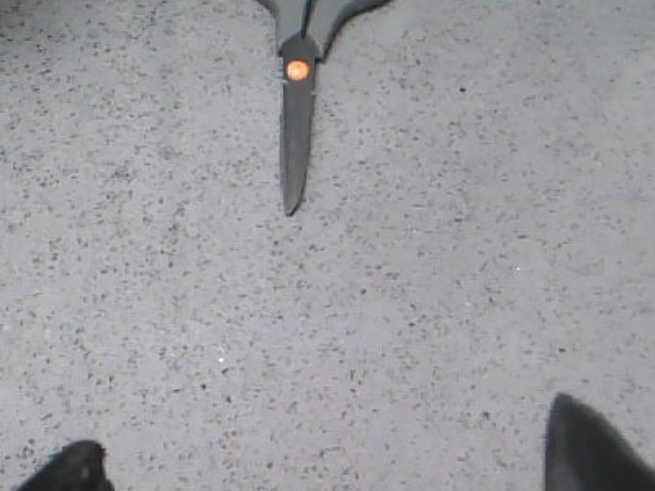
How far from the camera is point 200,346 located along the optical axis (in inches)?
11.60

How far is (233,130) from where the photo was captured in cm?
36.1

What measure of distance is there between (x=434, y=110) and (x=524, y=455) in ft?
0.561

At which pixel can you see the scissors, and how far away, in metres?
(303, 30), 0.397 metres

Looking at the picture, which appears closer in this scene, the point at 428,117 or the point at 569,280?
the point at 569,280

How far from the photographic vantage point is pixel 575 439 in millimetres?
106

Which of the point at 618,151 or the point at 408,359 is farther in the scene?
the point at 618,151

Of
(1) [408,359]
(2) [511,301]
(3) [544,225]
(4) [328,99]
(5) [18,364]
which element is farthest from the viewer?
(4) [328,99]

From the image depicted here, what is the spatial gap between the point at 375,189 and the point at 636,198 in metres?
0.119

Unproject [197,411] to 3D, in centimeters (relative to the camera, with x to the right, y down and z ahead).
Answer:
(-4.5, 5.8, 27.9)

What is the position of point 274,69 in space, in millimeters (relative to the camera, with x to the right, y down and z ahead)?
(-25, -84, 387)

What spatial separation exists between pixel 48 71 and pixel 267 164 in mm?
109

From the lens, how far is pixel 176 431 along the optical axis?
0.275 meters

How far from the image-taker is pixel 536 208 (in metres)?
0.355

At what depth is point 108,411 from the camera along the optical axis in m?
0.275

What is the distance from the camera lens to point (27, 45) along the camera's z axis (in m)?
0.374

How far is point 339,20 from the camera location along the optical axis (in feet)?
1.331

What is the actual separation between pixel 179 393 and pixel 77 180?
0.106 metres
